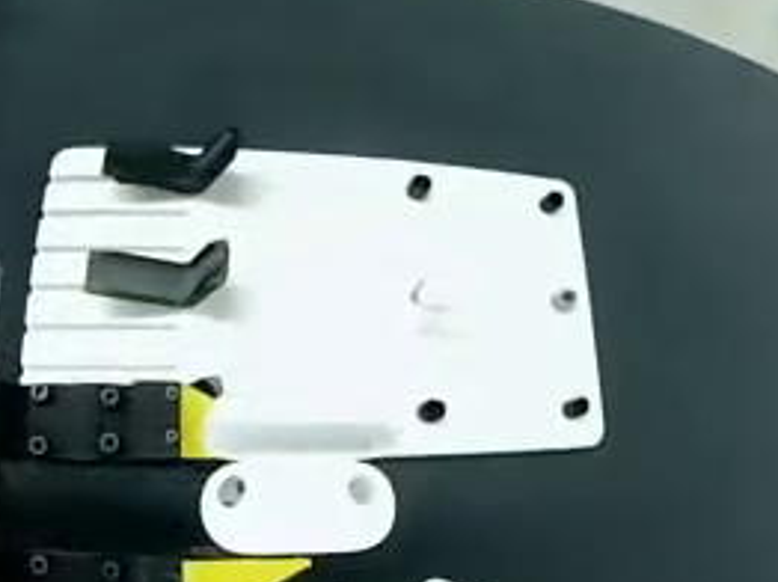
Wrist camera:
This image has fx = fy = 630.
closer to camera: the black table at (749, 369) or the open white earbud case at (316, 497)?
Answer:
open white earbud case
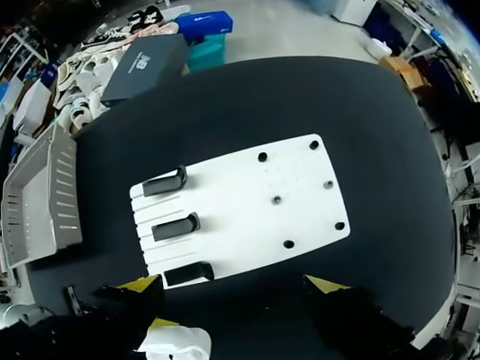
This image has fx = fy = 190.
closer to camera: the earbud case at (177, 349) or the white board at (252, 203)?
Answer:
earbud case
